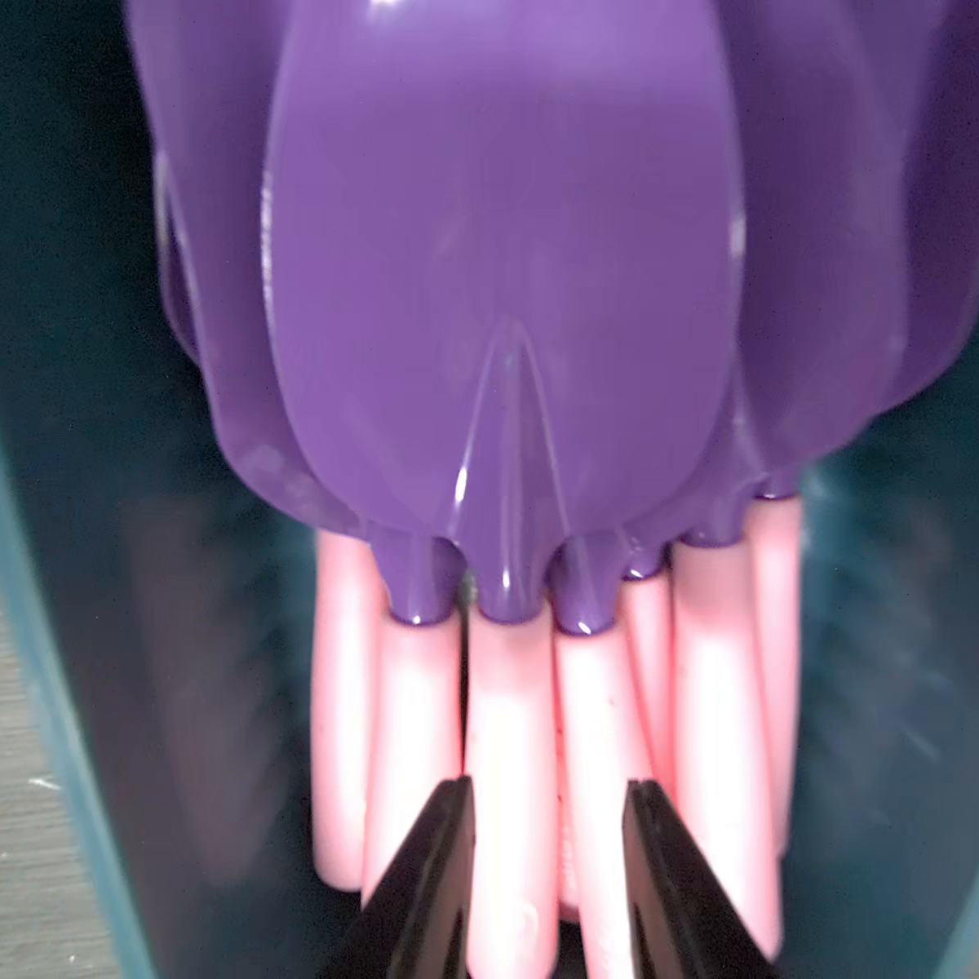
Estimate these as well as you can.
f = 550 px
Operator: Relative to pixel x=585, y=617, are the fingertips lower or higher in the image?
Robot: Lower
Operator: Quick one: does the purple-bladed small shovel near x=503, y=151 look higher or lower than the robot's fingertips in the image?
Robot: Higher
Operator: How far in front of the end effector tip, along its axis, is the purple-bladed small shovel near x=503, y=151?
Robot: 13 millimetres
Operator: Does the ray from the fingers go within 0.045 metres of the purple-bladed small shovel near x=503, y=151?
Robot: No
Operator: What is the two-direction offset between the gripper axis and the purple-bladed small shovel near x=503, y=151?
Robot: 7 millimetres left, then 93 millimetres up
